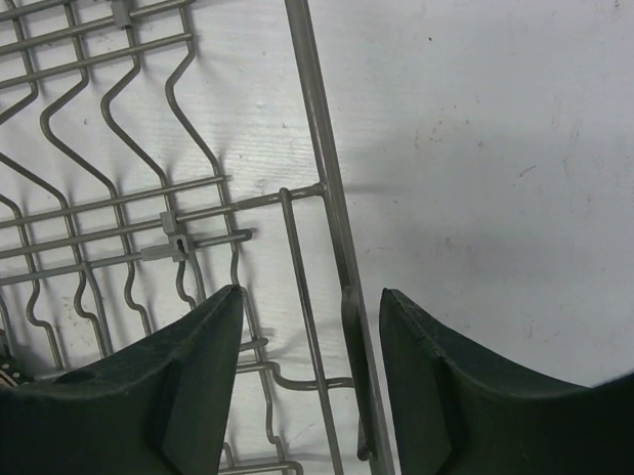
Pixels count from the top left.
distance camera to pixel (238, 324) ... 0.15 metres
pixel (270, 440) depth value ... 0.24 metres
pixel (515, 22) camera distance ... 0.20 metres
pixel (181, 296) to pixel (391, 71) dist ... 0.16 metres
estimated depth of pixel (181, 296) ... 0.24 metres
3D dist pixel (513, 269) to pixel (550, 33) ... 0.11 metres
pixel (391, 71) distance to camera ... 0.21 metres
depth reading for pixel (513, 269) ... 0.22 metres
